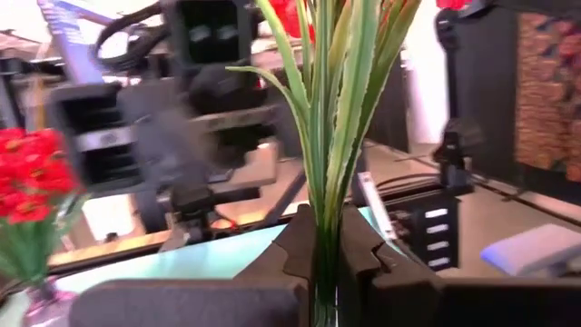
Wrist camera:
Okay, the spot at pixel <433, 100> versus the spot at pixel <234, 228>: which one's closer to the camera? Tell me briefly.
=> Looks like the spot at pixel <234, 228>.
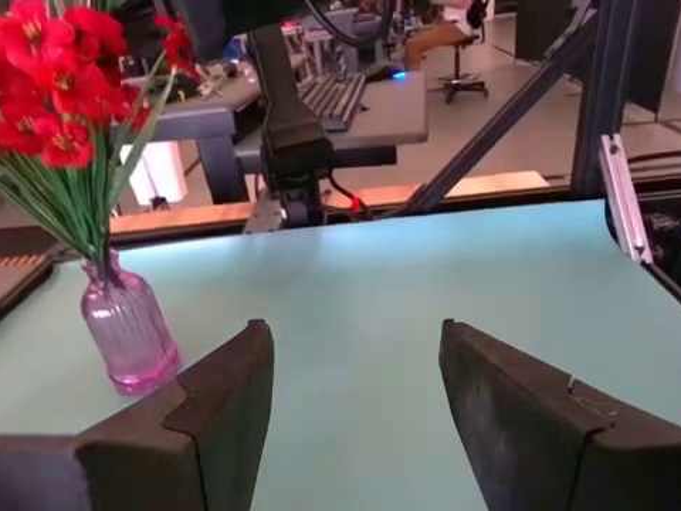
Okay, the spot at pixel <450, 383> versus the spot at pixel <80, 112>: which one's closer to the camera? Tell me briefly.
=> Looks like the spot at pixel <450, 383>.
